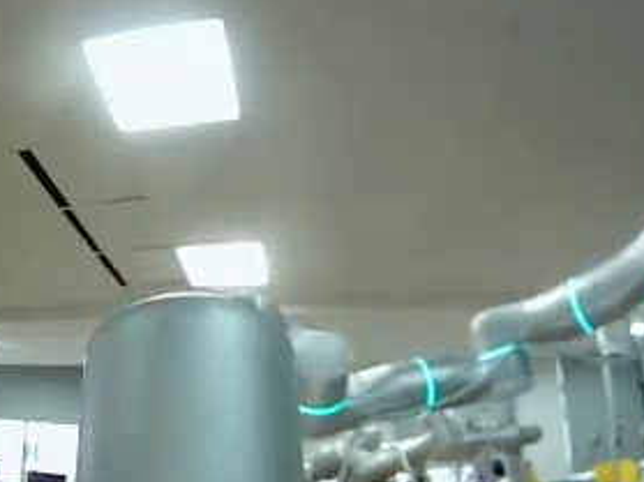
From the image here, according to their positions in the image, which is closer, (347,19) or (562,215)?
(347,19)

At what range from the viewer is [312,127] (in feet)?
8.07

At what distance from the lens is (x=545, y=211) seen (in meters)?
3.20

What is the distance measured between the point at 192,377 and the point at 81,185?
2.86 m

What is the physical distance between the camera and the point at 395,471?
1.57m

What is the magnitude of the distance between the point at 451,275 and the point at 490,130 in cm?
170.8

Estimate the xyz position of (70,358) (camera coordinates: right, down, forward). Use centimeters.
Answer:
(-277.6, 128.0, 480.0)

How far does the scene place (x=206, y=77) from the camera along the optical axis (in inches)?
78.47

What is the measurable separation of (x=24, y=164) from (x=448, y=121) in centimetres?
228.9

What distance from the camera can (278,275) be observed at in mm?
3809

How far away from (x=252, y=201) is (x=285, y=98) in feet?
2.83

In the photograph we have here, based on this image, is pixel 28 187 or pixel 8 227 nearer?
pixel 28 187

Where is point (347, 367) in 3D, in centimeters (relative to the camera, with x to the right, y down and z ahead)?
(4.2, 19.1, 73.2)

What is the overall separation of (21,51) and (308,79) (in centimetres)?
126.9

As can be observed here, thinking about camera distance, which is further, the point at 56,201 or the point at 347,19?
the point at 56,201

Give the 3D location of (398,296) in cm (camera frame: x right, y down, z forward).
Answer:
(67.6, 46.6, 425.7)

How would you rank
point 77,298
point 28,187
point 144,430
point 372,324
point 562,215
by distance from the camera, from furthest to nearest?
1. point 372,324
2. point 77,298
3. point 562,215
4. point 28,187
5. point 144,430

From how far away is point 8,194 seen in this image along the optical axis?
2508 millimetres

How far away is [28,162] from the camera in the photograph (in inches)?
90.96

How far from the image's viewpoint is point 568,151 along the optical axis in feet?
8.72

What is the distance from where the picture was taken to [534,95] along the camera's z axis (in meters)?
2.29

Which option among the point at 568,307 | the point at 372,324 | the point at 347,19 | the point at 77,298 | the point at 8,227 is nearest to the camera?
the point at 568,307

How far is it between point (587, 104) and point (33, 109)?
282.9 centimetres
